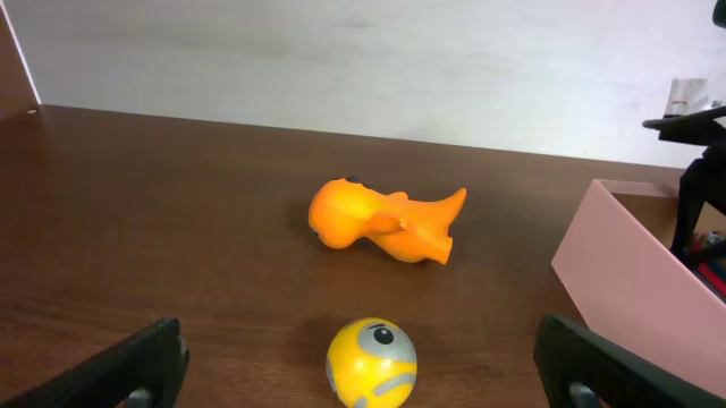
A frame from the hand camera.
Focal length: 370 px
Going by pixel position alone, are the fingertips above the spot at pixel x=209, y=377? Yes.
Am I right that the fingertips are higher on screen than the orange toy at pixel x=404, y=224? No.
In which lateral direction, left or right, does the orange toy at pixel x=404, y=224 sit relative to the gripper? For the orange toy at pixel x=404, y=224, it's right.
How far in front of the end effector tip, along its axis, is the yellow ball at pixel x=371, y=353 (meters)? That'd be 0.088 meters.
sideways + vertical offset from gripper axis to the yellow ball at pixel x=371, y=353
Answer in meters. Shift 0.005 meters to the right and 0.104 meters down.
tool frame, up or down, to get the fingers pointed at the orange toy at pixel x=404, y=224 In the gripper frame, pointing straight at the orange toy at pixel x=404, y=224 requires the gripper to move down.
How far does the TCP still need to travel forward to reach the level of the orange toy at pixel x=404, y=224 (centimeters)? Approximately 21.0 centimeters.
